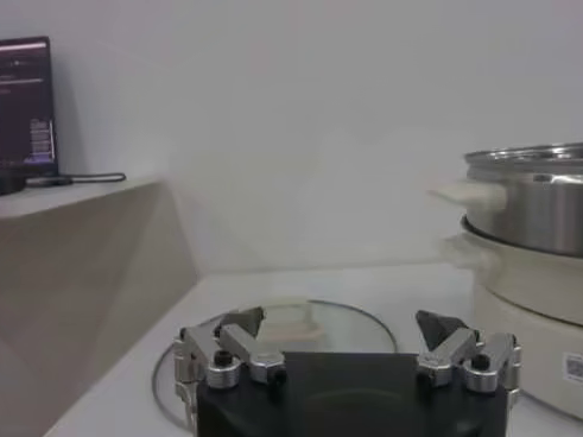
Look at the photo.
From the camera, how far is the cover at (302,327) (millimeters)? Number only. 533
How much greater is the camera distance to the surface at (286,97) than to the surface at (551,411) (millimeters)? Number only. 402
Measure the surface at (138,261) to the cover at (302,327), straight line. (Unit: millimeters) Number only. 456
